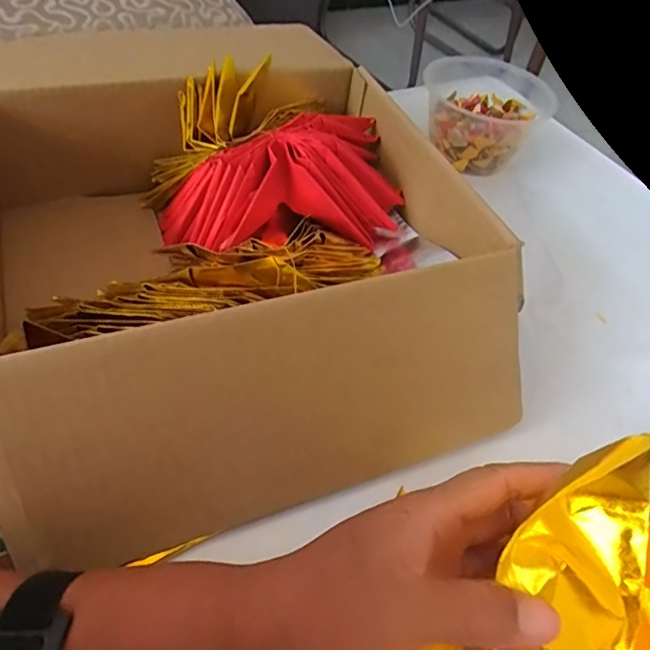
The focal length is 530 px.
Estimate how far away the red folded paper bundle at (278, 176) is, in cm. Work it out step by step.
Edges: (167, 204), (403, 203)
Actual size ~ 19.3 cm
Size in pixels = sqrt((403 - 167)**2 + (204 - 203)**2) = 236 px
Depth = focal length * actual size / size in pixels = 530 * 19.3 / 236 = 43.3 cm
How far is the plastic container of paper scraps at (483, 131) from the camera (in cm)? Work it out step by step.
Edges: (428, 110), (557, 110)
Actual size ~ 14.4 cm
Size in pixels = 557 - 428 = 129 px
Depth = focal length * actual size / size in pixels = 530 * 14.4 / 129 = 59.2 cm
